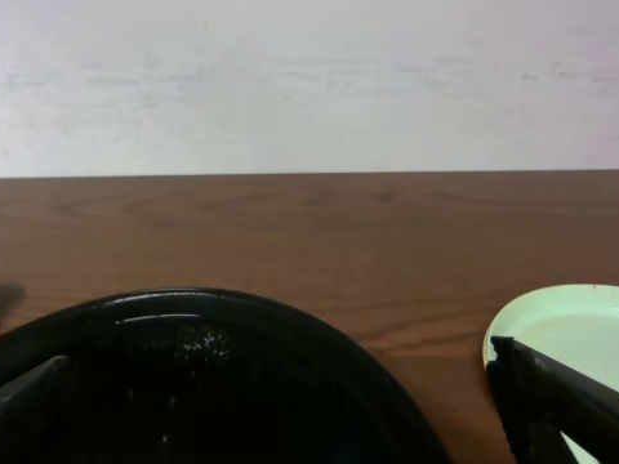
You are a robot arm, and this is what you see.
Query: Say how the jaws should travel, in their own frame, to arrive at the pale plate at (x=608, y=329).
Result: Right 25.2 centimeters, down 12.7 centimeters, forward 18.4 centimeters.
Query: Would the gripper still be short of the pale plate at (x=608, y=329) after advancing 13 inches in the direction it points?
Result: No.
